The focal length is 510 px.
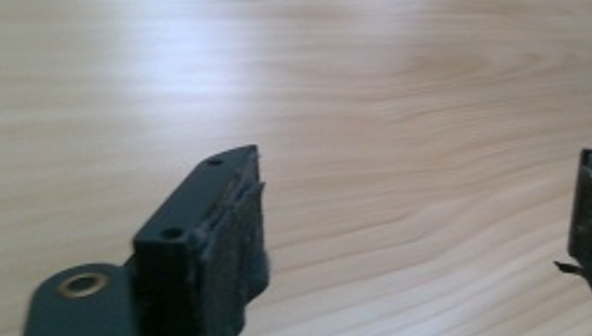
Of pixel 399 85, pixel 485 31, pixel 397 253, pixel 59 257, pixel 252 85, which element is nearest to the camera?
pixel 59 257

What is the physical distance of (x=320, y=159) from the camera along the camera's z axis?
19.4cm

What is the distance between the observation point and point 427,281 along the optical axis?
0.162 metres

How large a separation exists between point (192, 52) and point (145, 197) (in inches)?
3.37

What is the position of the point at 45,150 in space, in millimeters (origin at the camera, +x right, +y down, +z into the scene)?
(-78, -5, 173)

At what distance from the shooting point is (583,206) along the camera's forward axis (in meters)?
0.093

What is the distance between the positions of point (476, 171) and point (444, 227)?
0.041 metres

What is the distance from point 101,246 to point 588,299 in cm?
16.2

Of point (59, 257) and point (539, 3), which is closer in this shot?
point (59, 257)

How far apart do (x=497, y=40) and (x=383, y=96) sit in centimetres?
12.1

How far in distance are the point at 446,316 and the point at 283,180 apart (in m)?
0.072

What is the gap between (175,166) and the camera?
0.584 ft

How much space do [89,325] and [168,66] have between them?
16.6cm

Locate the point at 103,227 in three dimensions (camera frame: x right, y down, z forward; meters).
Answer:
(-0.055, 0.017, 0.156)

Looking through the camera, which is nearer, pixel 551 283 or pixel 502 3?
pixel 551 283

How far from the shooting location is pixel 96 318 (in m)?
0.067

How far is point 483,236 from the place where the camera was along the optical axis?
0.182 metres

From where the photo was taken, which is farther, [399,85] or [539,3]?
[539,3]

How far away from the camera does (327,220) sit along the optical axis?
173 millimetres

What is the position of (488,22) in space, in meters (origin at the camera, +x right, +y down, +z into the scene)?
(0.128, -0.098, 0.325)

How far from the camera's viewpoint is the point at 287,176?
18.5 cm

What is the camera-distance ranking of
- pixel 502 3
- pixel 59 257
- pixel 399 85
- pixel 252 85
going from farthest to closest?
pixel 502 3, pixel 399 85, pixel 252 85, pixel 59 257

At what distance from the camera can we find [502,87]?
266 millimetres
